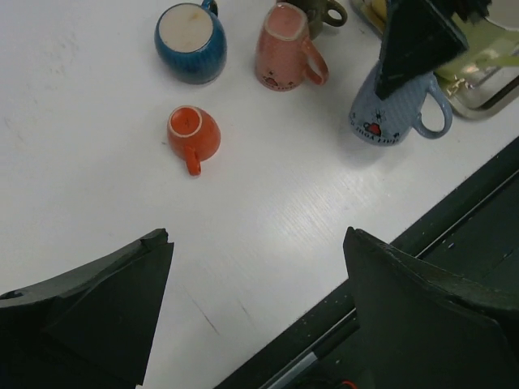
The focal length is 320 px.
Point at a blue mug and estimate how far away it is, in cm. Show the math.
Pixel: (190, 36)
Endpoints: (158, 53), (224, 34)
Span in pixels = sqrt((224 - 158)**2 + (53 - 34)**2) = 69 px
True span ~ 7.9 cm
Depth = focal length * true span / span in pixels = 320 * 7.9 / 69 = 36.6 cm
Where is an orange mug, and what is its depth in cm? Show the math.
Pixel: (193, 131)
Endpoints: (174, 109), (209, 157)
Span in pixels = sqrt((209 - 174)**2 + (157 - 109)**2) = 59 px
True span ~ 6.9 cm
Depth = focal length * true span / span in pixels = 320 * 6.9 / 59 = 37.4 cm
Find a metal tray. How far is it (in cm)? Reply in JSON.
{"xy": [478, 99], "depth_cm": 40.5}
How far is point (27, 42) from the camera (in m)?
0.430
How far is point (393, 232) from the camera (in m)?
0.382
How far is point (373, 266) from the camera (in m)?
0.112
